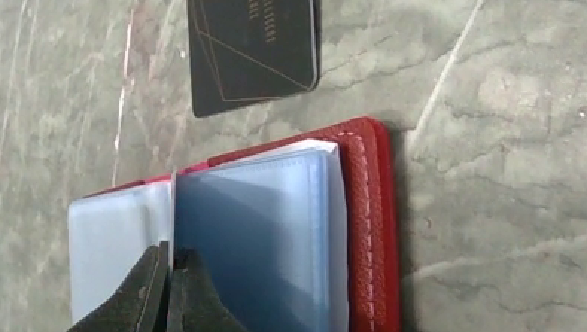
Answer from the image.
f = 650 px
(1) hey which is further back, pixel column 540, row 121 or the sleeves at column 273, row 256
Solution: The sleeves at column 273, row 256 is more distant.
(2) Taking depth into account, what's the distance between pixel column 496, row 191 and the sleeves at column 273, row 256 (inches)?
Solution: Just about 2.0 inches.
(3) Please estimate how far pixel column 189, row 96 lies from pixel column 540, row 121. [inches]
Solution: It comes to 4.3 inches.
